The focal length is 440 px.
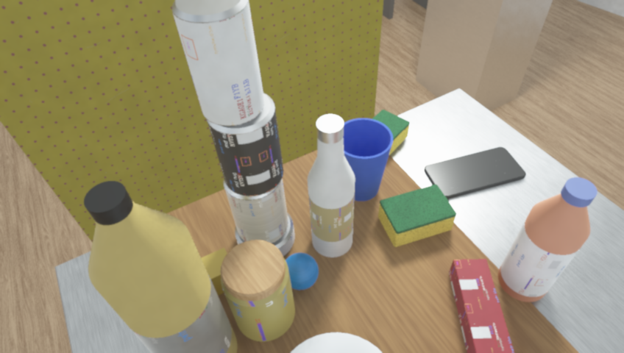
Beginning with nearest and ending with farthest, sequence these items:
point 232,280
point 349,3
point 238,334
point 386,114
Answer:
point 232,280 → point 238,334 → point 386,114 → point 349,3

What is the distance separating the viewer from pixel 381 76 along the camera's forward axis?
2.38 m

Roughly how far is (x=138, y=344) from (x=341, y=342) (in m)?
0.26

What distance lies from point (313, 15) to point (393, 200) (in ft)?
1.60

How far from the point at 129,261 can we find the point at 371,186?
1.338ft

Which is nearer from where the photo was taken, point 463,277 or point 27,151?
point 463,277

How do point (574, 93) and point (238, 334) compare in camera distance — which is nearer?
point (238, 334)

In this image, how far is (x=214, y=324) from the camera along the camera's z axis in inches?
18.14

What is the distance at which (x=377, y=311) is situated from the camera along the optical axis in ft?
1.91

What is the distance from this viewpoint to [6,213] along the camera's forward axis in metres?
1.87

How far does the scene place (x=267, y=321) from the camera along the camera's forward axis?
0.52 m

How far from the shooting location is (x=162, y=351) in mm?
438

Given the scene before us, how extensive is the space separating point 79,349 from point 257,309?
264 millimetres

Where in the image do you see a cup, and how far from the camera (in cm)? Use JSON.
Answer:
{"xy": [366, 144], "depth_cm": 69.6}

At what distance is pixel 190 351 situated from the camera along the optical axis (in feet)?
1.47

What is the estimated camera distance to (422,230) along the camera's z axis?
2.073 feet

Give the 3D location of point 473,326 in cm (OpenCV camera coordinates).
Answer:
(19.3, 17.9, 52.6)

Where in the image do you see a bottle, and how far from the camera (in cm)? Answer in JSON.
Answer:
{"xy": [547, 241], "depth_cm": 48.6}

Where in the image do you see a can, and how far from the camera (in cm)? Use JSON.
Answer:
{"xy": [221, 58], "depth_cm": 38.9}

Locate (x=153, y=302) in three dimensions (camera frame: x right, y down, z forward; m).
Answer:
(-0.131, 0.104, 0.365)
